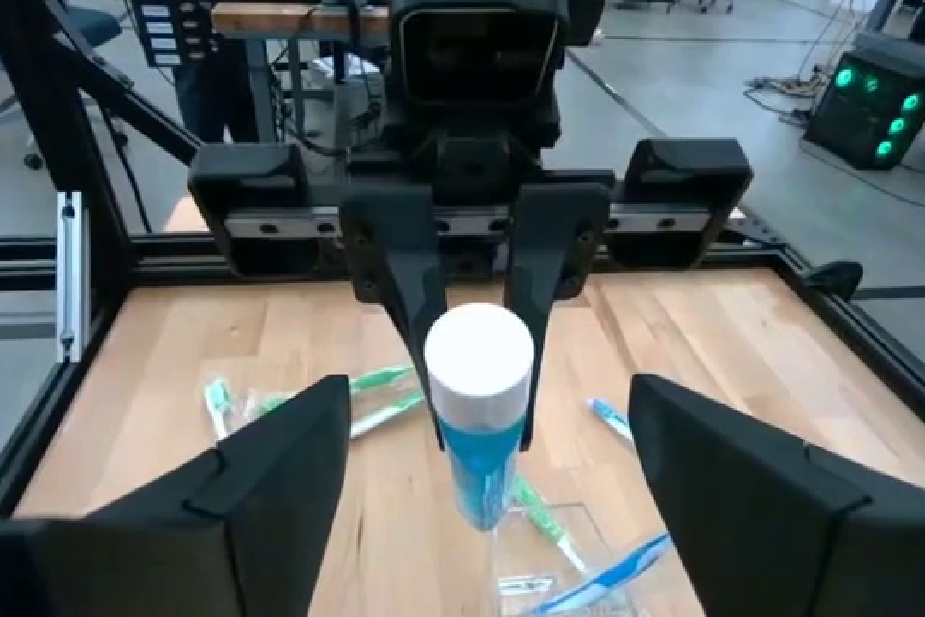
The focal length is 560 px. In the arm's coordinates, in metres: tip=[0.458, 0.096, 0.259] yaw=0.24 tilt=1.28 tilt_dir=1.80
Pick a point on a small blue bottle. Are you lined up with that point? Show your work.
Small blue bottle: pixel (478, 345)
Going straight down, the gripper lands at: (498, 399)
Offset right in the picture ≈ -0.004 m
Offset up in the picture ≈ 0.011 m
Picture right, in the arm's axes = (cos(yaw), sin(yaw)) = (cos(0.24), sin(0.24)) = (0.971, 0.238)
Picture up, in the arm's axes = (-sin(yaw), cos(yaw)) = (-0.238, 0.971)
Move = offset right × picture right + offset up × picture up = -0.004 × (0.971, 0.238) + 0.011 × (-0.238, 0.971) = (-0.007, 0.010) m
New position = tip + move = (0.458, 0.096) + (-0.007, 0.010) = (0.451, 0.106) m
Length of the move = √((-0.007)² + 0.010²) = 0.012 m
Lined up (within 0.02 m)? 0.012 < 0.02, so yes
